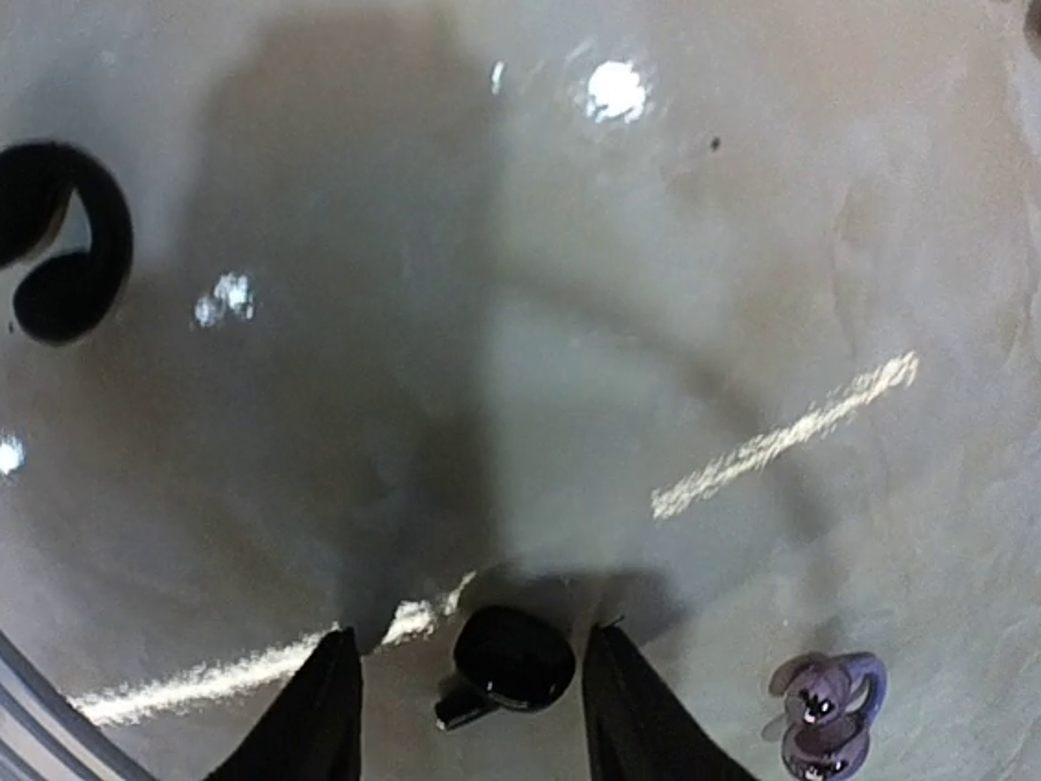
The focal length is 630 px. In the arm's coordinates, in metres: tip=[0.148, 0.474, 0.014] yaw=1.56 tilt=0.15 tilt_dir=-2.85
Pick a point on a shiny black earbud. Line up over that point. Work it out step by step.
Shiny black earbud: at (10, 209)
Where the gripper would land: (472, 660)
Gap right in the picture ~ -0.059 m
Gap up in the picture ~ 0.075 m
Picture right, in the arm's axes = (cos(yaw), sin(yaw)) = (cos(1.56), sin(1.56)) = (0.011, 1.000)
Picture up, in the arm's axes = (-sin(yaw), cos(yaw)) = (-1.000, 0.011)
Move = gap right * picture right + gap up * picture up = -0.059 * (0.011, 1.000) + 0.075 * (-1.000, 0.011) = (-0.076, -0.058) m
Target = tip + move = (0.148, 0.474) + (-0.076, -0.058) = (0.072, 0.416) m
Length of the move = sqrt((-0.076)**2 + (-0.058)**2) = 0.096 m
Lined up before the move (within 0.02 m)? 0.096 >= 0.02, so no
